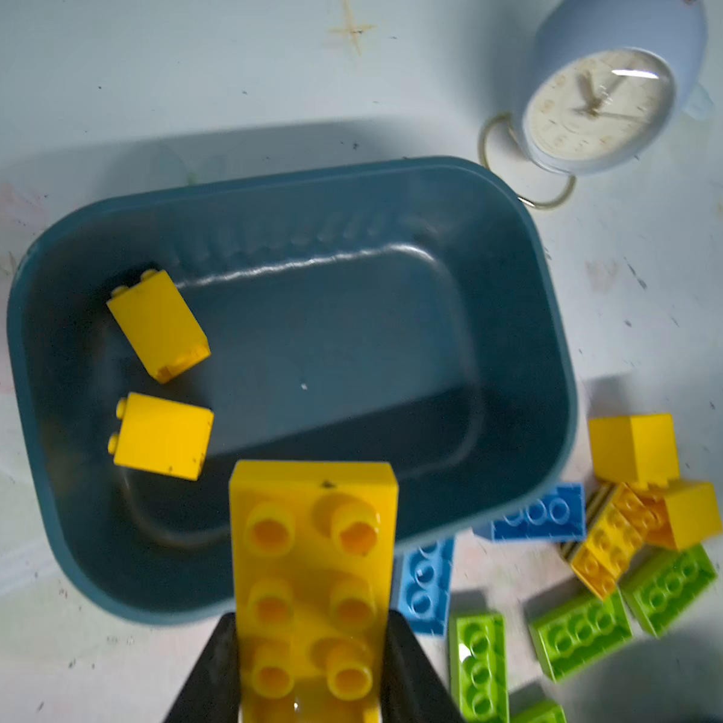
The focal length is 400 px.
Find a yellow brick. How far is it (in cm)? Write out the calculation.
Pixel: (313, 513)
Edge pixels: (235, 591), (389, 591)
Apparent span = 389 - 235 = 154 px
True span ≈ 3.0 cm
Depth = focal length * true span / apparent span = 400 * 3.0 / 154 = 7.8 cm
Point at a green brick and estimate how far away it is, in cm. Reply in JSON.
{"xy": [670, 581], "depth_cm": 27.5}
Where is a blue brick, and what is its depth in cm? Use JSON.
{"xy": [550, 520], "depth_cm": 24.9}
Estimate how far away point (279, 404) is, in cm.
23.6
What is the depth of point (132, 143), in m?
0.235
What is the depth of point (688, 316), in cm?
30.8
